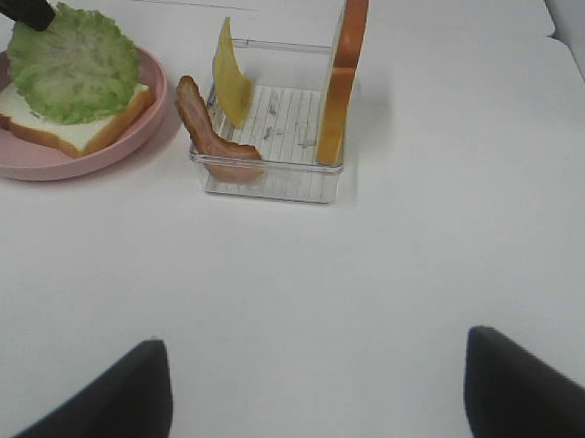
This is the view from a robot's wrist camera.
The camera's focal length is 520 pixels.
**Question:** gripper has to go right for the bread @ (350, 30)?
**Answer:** Yes

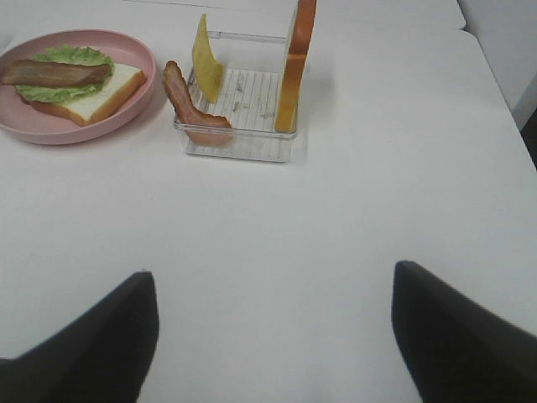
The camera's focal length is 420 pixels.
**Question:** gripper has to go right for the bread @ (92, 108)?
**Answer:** No

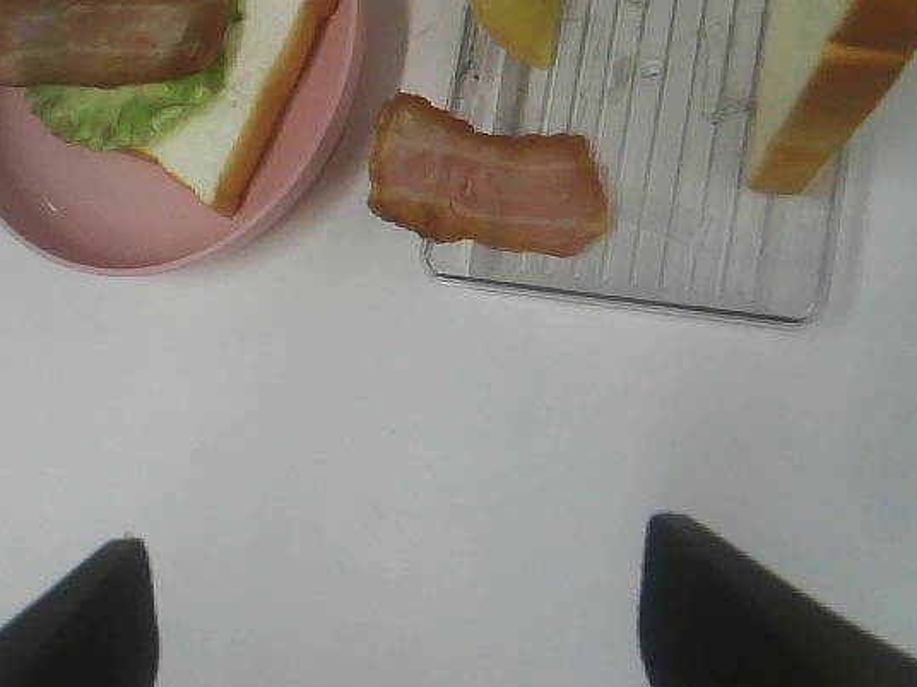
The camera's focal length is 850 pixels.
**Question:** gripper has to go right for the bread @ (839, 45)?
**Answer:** Yes

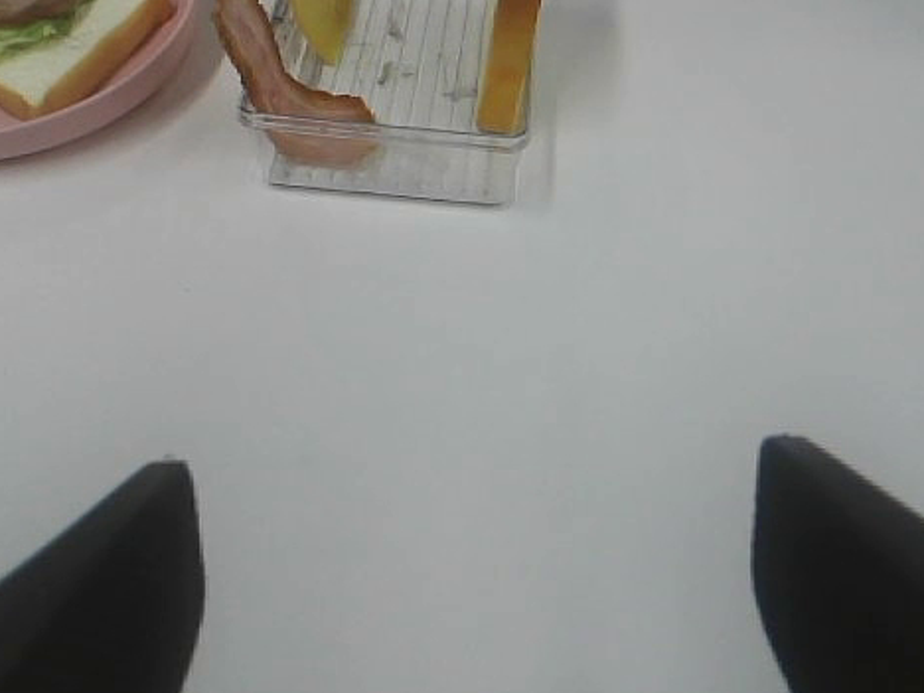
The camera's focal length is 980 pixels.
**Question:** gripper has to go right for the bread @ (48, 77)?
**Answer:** No

